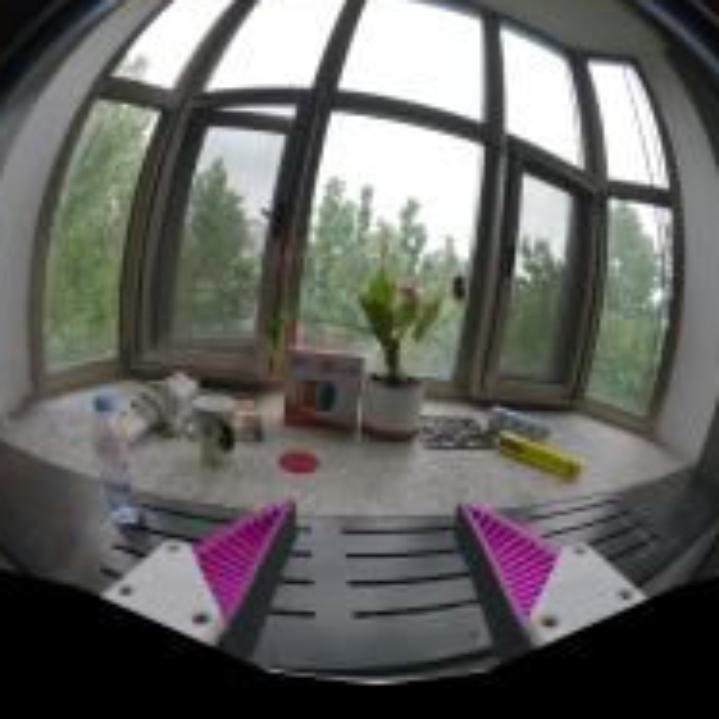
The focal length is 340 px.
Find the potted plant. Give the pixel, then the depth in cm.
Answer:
[394, 409], 85.5 cm

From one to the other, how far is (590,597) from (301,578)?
16.97 inches

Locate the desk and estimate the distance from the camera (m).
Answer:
(524, 501), 0.613 m

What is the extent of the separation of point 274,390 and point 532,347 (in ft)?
3.479

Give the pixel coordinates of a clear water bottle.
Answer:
(113,428)

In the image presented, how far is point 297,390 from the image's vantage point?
89.6 centimetres

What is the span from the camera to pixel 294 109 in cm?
99.8

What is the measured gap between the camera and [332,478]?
666 mm

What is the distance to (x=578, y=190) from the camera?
1.147 m

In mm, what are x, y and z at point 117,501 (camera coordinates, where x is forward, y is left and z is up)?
(384, 386, -213)

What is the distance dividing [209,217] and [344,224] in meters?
0.504

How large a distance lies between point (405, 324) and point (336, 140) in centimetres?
78.4

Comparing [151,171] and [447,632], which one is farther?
[151,171]

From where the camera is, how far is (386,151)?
43.71 inches

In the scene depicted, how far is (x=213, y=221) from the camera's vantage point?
1.078 metres

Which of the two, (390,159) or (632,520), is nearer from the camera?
(632,520)

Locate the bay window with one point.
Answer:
[351, 163]

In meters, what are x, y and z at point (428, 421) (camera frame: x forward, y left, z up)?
(1.050, -0.221, -0.195)

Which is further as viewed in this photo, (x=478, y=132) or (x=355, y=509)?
(x=478, y=132)

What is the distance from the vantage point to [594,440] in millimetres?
999

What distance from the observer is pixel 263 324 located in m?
1.073
